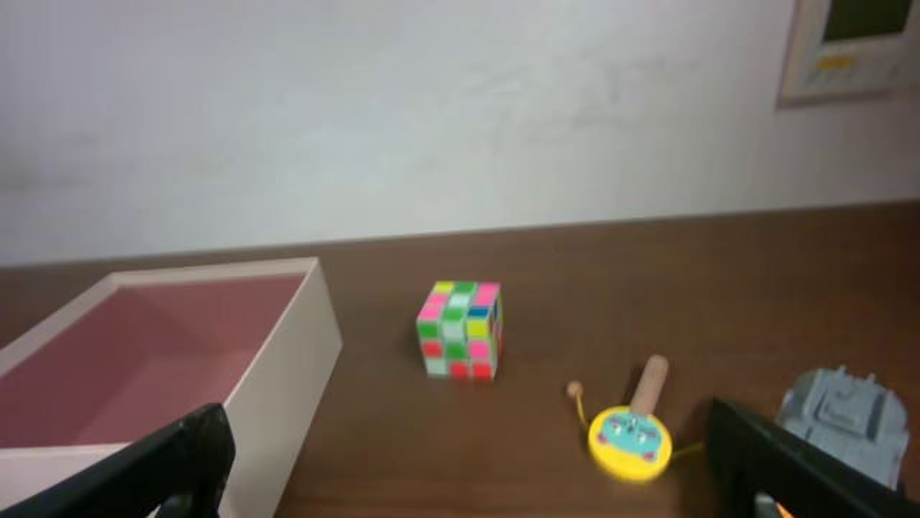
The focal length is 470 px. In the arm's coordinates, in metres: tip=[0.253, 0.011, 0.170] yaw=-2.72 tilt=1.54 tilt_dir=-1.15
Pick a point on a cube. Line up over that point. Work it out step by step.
Cube: pixel (462, 321)
Spot straight below the gripper: below the picture
Error right in the picture: about -0.010 m
Error up in the picture: about 0.227 m
Picture right, in the arm's axes = (cos(yaw), sin(yaw)) = (cos(-2.72), sin(-2.72)) = (-0.912, -0.409)
Picture up, in the arm's axes = (-sin(yaw), cos(yaw)) = (0.409, -0.912)
Move = error right * picture right + error up * picture up = -0.010 * (-0.912, -0.409) + 0.227 * (0.409, -0.912) = (0.102, -0.203) m
Target = tip + move = (0.253, 0.011) + (0.102, -0.203) = (0.355, -0.192) m
Length of the move = sqrt(0.102^2 + (-0.203)^2) = 0.227 m
Lined up before the move (within 0.02 m)? 0.227 >= 0.02, so no
